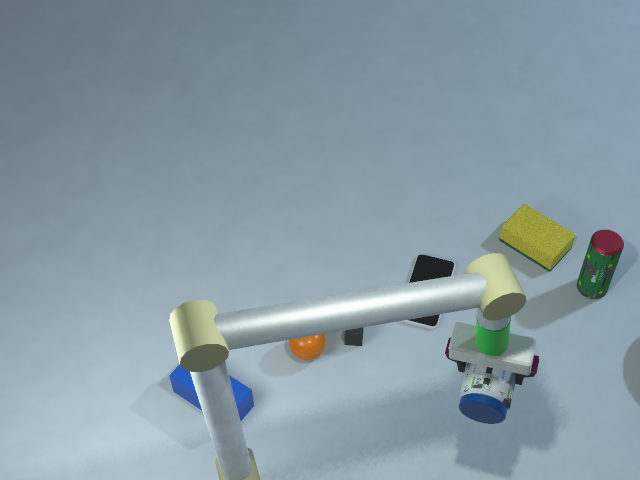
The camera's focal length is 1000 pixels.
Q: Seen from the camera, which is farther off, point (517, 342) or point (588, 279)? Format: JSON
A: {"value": "point (588, 279)"}
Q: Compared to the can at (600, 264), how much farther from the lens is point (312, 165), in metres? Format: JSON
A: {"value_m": 0.28}
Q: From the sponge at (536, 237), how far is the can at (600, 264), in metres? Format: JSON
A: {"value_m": 0.15}
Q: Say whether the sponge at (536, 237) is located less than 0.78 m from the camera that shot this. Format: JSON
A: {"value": false}
